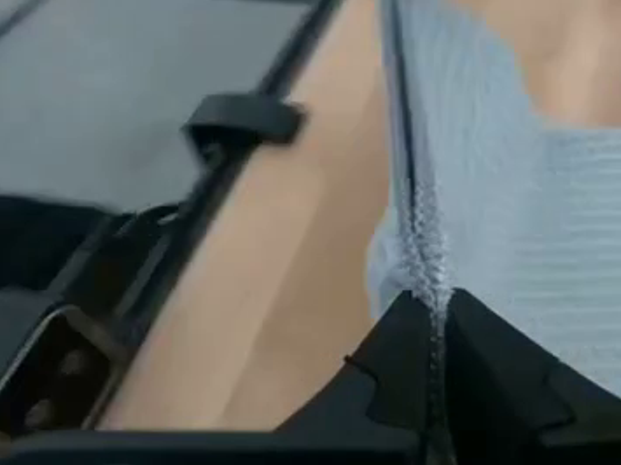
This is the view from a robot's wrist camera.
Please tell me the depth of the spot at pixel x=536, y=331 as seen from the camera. 0.206 m.
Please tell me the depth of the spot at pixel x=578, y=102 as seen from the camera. 0.271 m.
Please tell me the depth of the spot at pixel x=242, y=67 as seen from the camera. 1.590 m.
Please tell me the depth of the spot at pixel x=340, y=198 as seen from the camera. 0.261 m.
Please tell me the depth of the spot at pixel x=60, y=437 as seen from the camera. 0.038 m.
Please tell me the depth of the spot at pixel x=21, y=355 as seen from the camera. 0.183 m.
